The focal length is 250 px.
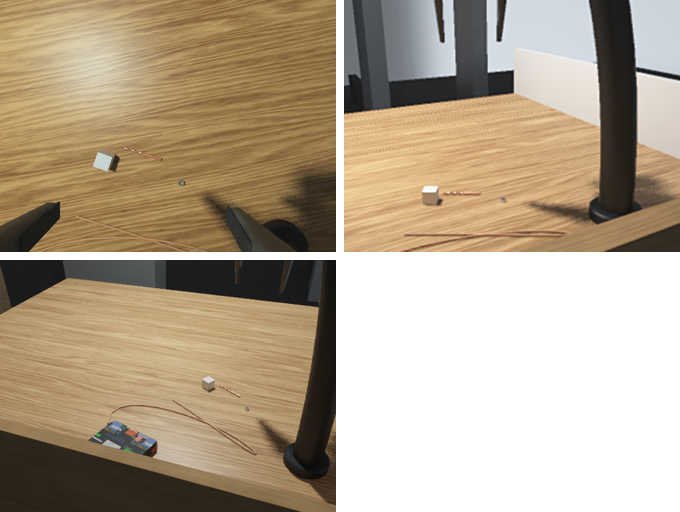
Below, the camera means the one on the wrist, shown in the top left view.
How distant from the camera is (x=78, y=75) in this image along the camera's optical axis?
0.416 m

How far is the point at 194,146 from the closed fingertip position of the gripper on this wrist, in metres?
0.289

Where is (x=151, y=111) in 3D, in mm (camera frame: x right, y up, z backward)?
(-27, 25, -421)

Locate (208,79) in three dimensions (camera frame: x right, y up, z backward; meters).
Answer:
(0.067, 0.076, -0.416)

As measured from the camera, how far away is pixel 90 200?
0.435 meters

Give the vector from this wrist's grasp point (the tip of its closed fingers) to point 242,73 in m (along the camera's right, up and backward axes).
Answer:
(0.136, 0.135, -0.272)

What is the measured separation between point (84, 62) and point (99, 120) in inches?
3.83

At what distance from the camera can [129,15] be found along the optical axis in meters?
0.408

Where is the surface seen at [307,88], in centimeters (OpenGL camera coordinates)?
(23.1, 6.3, -41.7)

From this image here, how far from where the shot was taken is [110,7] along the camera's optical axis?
407 millimetres

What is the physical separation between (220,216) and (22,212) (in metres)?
0.340

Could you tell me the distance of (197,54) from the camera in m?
0.413

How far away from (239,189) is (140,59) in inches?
10.80

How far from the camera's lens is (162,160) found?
42.8cm

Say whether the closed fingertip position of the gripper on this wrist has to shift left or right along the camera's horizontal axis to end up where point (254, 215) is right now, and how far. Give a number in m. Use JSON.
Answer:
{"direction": "right", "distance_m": 0.163}

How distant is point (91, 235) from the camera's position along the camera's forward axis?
44.0 centimetres

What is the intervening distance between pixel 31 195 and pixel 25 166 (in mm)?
51

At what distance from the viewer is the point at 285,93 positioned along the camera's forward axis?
1.372 feet

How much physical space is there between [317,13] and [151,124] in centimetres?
32.2

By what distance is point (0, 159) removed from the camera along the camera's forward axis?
429 millimetres

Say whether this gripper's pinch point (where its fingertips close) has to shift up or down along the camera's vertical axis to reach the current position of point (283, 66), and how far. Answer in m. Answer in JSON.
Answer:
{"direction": "up", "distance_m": 0.146}

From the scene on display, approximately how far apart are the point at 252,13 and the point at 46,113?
1.230 feet
